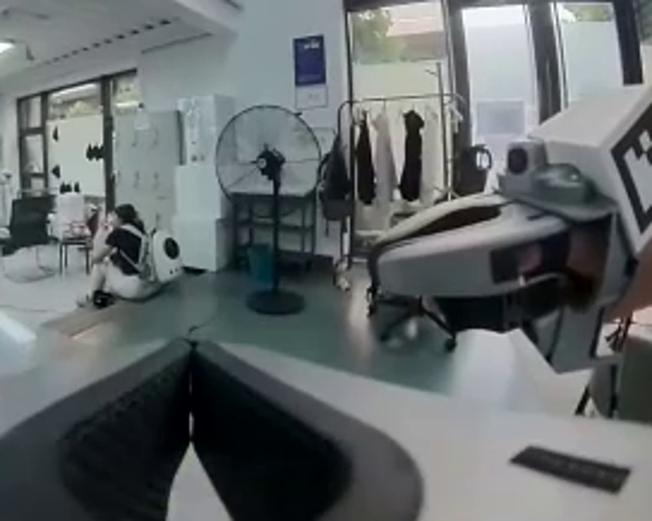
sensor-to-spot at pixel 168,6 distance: 2.20 m
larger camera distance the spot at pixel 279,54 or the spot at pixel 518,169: the spot at pixel 279,54
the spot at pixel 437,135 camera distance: 2.79 m
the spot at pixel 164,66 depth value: 3.25 m
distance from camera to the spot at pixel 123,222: 2.56 m
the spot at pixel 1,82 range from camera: 3.24 m
